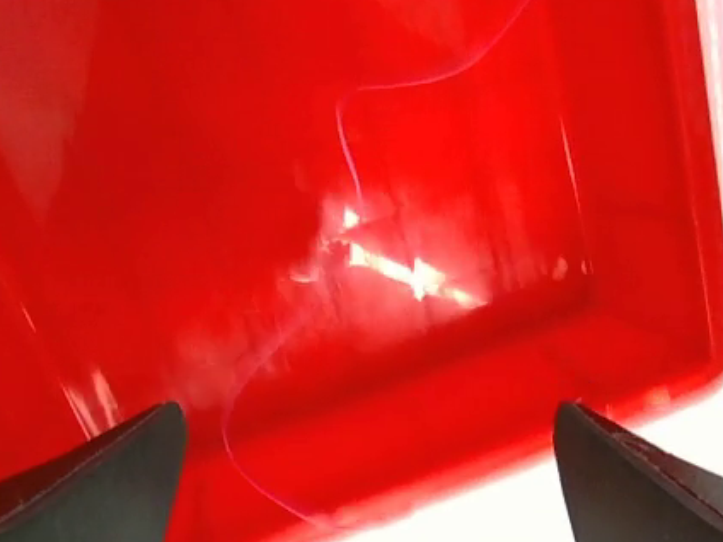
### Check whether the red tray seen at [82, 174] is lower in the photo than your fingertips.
no

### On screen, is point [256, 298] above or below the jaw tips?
above

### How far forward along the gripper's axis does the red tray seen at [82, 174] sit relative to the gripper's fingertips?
13.9 centimetres

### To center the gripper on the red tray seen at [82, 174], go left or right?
left

